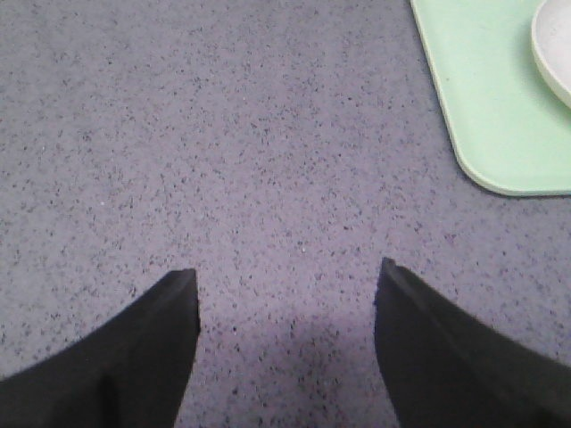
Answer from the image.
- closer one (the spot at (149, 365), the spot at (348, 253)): The spot at (149, 365)
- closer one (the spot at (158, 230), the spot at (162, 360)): The spot at (162, 360)
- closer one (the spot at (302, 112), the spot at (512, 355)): The spot at (512, 355)
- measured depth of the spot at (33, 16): 0.407 metres
